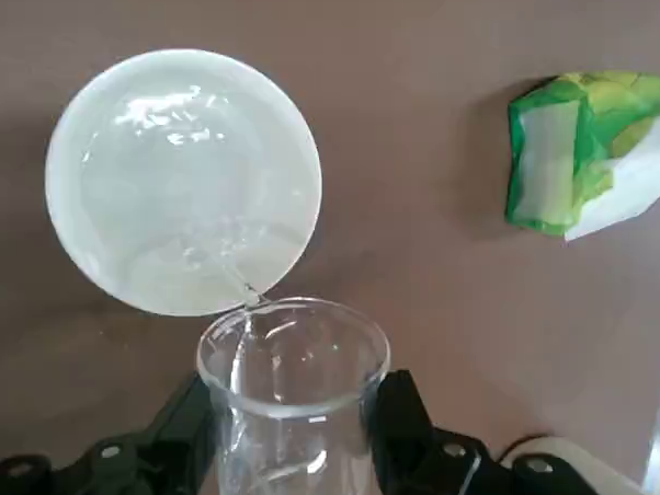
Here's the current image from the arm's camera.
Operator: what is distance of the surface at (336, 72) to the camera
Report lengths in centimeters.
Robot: Looking through the camera, the surface at (336, 72) is about 25.1cm away.
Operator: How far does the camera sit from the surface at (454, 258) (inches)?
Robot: The distance from the camera to the surface at (454, 258) is 13.1in.
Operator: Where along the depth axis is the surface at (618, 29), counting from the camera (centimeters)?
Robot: The camera sees the surface at (618, 29) at a depth of 34.4cm.
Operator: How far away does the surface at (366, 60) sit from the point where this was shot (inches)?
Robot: From where the picture was taken, the surface at (366, 60) is about 10.1in away.
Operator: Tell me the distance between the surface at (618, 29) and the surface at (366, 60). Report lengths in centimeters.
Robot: Taking depth into account, the surface at (618, 29) and the surface at (366, 60) are 23.7cm apart.
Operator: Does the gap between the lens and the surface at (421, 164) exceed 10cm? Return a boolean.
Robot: True
